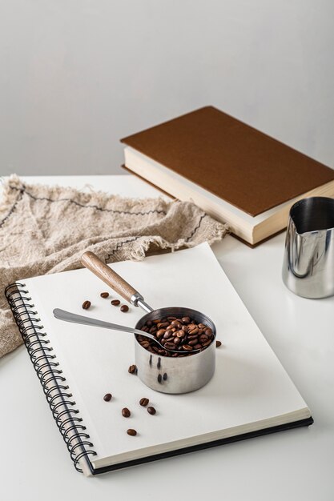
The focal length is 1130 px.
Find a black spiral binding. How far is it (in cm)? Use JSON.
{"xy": [50, 375], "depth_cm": 95.9}
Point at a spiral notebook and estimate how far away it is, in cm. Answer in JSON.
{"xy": [111, 356], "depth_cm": 97.0}
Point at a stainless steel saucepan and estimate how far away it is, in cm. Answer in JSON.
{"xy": [154, 362], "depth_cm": 91.1}
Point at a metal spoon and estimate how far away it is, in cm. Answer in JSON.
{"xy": [106, 324], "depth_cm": 94.1}
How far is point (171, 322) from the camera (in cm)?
95.3
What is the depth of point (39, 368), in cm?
96.4
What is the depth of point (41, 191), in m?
1.216
